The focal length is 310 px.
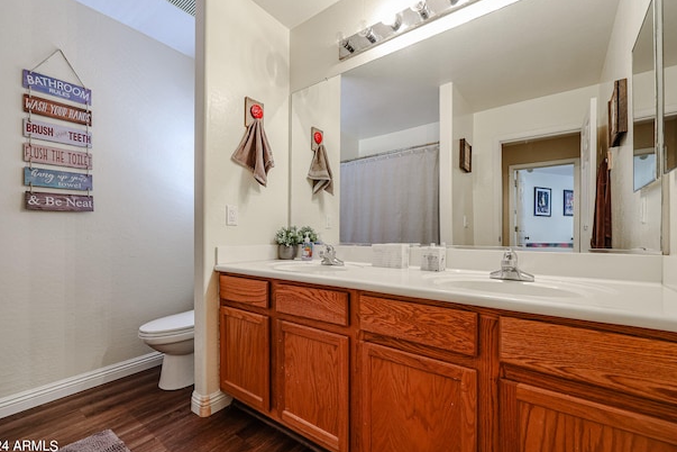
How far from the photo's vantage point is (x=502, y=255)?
1369mm

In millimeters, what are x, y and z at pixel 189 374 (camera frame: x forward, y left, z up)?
(2005, 981, -977)

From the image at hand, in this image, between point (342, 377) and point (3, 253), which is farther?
point (3, 253)

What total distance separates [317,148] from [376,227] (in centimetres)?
70

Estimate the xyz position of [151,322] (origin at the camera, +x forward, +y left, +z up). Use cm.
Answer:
(208, 128, -65)

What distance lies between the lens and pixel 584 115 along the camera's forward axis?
4.02 ft

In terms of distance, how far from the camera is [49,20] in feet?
5.97

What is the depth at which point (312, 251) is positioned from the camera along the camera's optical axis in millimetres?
2008

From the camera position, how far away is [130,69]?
218 centimetres

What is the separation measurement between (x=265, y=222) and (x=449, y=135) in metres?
1.21

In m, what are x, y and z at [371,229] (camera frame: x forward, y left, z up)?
(1.84, -0.19, -0.02)

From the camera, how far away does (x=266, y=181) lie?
1971 millimetres

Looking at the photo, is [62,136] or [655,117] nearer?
[655,117]

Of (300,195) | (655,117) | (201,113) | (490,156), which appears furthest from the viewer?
(300,195)

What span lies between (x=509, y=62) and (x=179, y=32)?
2291 mm

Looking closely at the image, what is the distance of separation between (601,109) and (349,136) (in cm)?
119

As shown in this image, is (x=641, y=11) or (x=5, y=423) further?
(x=5, y=423)

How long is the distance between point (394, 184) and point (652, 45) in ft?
3.54

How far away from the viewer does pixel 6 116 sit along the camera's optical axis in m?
1.66

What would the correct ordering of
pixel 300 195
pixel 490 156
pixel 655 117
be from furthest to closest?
pixel 300 195, pixel 490 156, pixel 655 117

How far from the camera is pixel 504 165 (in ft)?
4.55

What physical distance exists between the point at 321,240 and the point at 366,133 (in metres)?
0.74

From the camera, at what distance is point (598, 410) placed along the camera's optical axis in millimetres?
710
